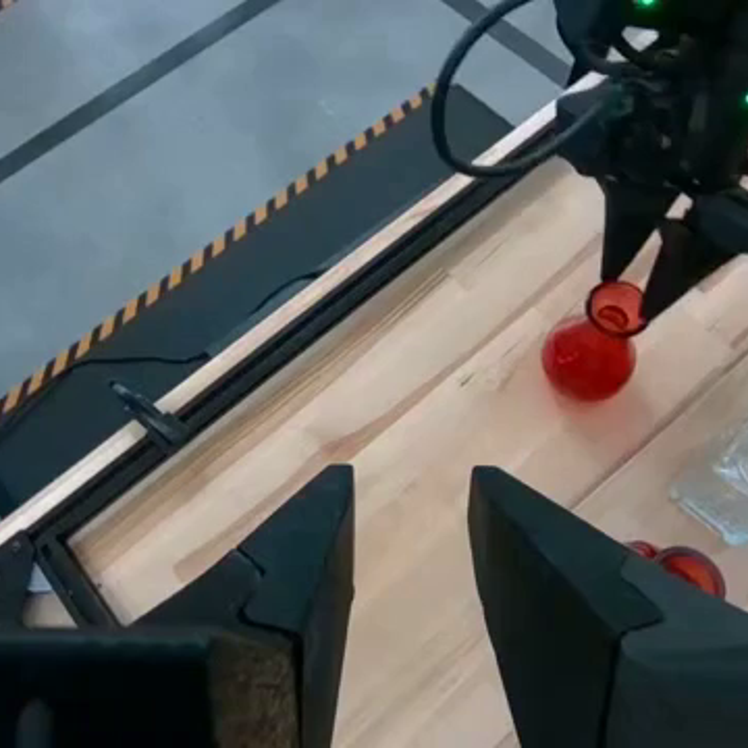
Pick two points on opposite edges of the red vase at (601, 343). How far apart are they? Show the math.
Physical span: about 5.8 cm
Edge pixels: (576, 318), (631, 372)
Apparent span = sqrt((631 - 576)^2 + (372 - 318)^2) = 77 px
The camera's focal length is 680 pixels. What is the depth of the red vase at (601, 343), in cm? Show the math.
Depth = focal length * physical span / apparent span = 680 * 5.8 / 77 = 51.2 cm
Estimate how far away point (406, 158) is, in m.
1.666
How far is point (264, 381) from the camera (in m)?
0.547
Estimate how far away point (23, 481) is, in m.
1.406
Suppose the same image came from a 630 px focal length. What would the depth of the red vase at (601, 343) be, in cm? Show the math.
Depth = focal length * physical span / apparent span = 630 * 5.8 / 77 = 47.5 cm
